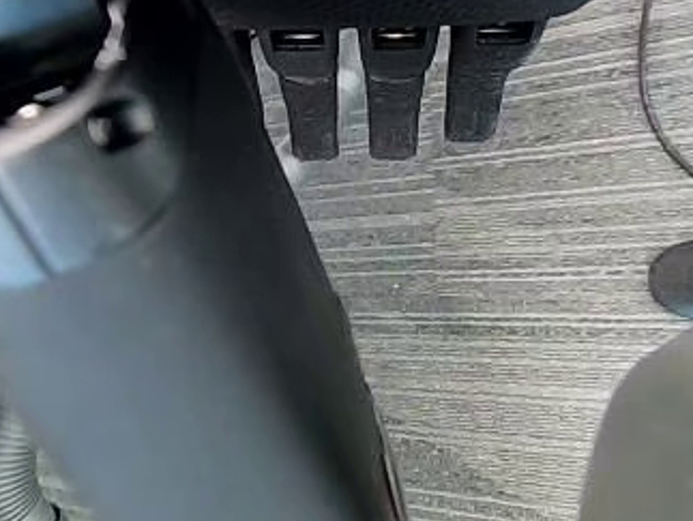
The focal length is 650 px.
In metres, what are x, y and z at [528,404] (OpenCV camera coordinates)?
(0.165, 0.130, 0.601)

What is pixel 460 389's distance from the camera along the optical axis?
0.631 metres

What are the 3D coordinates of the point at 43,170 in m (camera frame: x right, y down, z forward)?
(-0.020, -0.006, 0.043)

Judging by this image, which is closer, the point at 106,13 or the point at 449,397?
the point at 106,13

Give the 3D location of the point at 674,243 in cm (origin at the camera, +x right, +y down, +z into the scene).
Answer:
(27.3, -1.4, 54.0)

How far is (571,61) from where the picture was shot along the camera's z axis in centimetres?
56.9

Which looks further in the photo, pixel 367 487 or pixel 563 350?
pixel 563 350

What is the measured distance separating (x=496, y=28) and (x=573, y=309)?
0.498m

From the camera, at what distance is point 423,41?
12.2 centimetres

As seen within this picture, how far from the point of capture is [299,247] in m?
0.063

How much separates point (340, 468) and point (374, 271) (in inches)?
23.65

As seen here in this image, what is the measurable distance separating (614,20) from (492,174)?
6.73 inches

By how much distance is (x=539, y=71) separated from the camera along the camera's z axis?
1.909 feet

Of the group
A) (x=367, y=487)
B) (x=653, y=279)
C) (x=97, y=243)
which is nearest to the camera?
(x=97, y=243)

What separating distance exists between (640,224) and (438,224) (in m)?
0.180

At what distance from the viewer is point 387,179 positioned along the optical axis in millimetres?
656

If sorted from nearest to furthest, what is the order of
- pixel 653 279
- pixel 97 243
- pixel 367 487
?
pixel 97 243 → pixel 367 487 → pixel 653 279

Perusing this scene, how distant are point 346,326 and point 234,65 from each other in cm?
3.3

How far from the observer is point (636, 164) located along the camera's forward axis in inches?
21.63

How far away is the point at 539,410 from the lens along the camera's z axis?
0.597 metres

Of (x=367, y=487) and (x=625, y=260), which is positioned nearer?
(x=367, y=487)

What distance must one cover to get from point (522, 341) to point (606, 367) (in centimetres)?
7.3

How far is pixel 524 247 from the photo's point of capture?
59.5 cm
